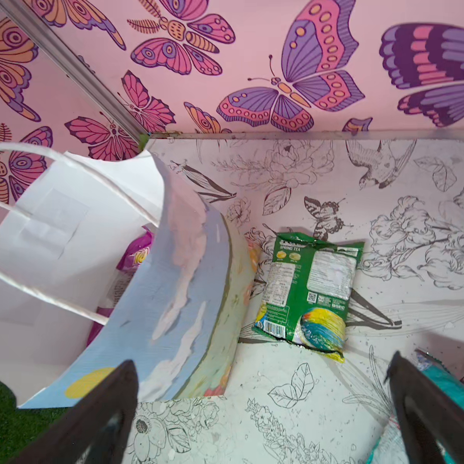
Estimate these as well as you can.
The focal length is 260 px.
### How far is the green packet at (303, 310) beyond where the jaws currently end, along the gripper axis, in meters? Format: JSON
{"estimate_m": 0.20}

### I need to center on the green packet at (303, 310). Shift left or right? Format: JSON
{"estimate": "right"}

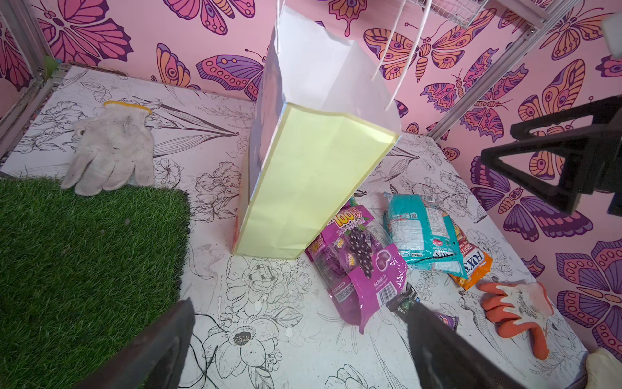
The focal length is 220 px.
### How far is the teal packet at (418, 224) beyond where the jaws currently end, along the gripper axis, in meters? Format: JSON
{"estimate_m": 0.31}

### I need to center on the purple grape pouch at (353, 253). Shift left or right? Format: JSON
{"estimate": "right"}

